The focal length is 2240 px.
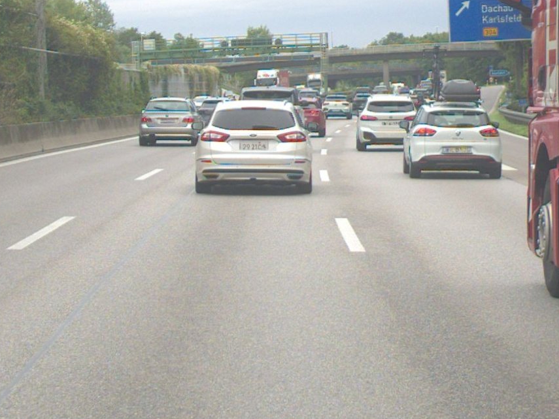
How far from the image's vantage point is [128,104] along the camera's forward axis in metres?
79.3

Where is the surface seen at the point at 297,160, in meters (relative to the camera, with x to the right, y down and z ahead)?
(0.27, -0.72, 33.20)

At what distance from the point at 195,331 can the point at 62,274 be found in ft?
14.5

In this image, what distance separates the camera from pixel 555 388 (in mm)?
11820

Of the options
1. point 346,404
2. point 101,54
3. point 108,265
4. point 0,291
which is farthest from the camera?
point 101,54

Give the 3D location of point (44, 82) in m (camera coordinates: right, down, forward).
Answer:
(-6.45, -3.47, 61.33)

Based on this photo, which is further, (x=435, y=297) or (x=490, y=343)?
(x=435, y=297)

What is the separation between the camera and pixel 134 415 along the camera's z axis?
1065 cm

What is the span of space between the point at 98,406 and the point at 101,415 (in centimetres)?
18

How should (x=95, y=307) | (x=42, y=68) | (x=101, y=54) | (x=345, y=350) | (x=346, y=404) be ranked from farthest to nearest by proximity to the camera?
(x=101, y=54), (x=42, y=68), (x=95, y=307), (x=345, y=350), (x=346, y=404)

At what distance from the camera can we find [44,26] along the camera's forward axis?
61.4 meters

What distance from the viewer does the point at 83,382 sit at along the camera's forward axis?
39.2ft

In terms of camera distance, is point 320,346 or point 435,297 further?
point 435,297

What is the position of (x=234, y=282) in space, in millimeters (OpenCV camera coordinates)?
(-366, 587, 18118)

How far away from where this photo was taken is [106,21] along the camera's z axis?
259ft

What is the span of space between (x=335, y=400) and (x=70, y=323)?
3958mm

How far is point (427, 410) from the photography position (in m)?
10.8

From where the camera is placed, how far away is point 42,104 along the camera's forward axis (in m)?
60.3

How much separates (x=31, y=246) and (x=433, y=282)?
213 inches

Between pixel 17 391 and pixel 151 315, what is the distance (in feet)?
12.8

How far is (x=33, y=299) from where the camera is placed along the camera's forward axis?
1654 centimetres

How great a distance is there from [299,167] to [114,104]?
45711 millimetres

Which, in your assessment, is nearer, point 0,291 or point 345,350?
point 345,350
